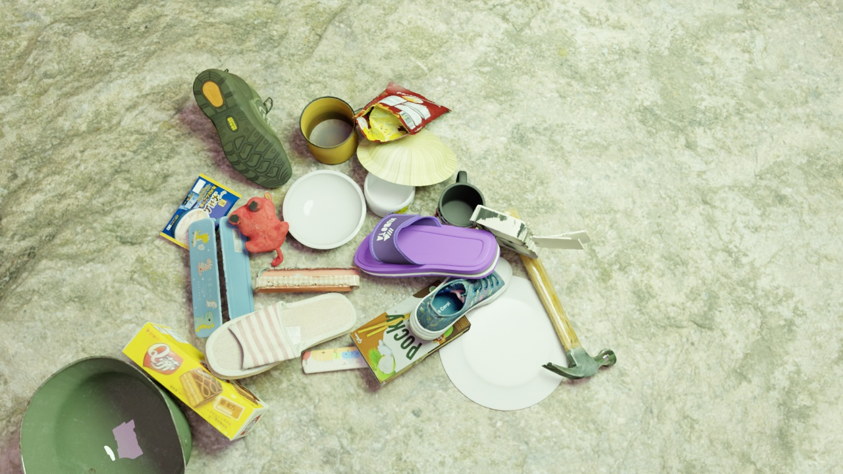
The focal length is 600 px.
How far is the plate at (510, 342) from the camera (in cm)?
108.4
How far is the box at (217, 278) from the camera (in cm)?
106.6
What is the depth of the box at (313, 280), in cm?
107.5
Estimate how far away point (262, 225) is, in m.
1.046
